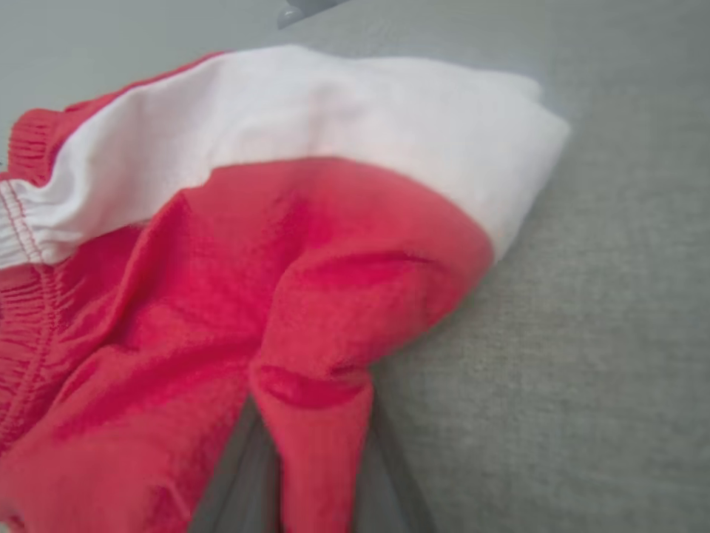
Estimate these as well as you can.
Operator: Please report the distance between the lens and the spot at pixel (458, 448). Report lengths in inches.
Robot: 2.6 inches
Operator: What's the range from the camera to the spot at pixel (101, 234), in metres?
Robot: 0.093 metres
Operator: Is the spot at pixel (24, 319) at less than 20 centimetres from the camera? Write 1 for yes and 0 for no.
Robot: 1
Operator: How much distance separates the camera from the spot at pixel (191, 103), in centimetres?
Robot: 9.0 centimetres
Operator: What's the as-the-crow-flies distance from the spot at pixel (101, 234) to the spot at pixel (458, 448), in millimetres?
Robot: 101 millimetres
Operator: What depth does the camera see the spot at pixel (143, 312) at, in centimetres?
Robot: 9.8 centimetres
